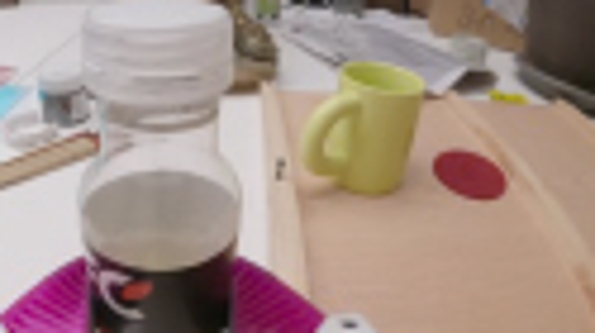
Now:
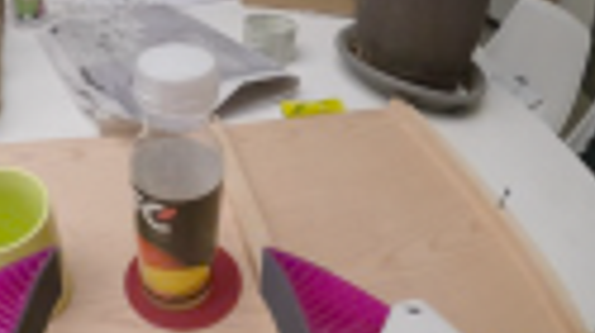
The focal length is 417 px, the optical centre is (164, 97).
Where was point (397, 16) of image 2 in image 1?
[558, 34]
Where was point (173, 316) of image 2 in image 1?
[473, 192]
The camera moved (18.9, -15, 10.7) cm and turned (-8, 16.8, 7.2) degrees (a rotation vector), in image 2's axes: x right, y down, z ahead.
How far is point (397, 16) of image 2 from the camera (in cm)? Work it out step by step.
Same point in image 1: (558, 34)
Lens distortion: too large to triangulate
Depth ≈ 49.3 cm
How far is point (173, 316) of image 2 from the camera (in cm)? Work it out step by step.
Same point in image 1: (473, 192)
Lens distortion: too large to triangulate
Depth ≈ 27.4 cm
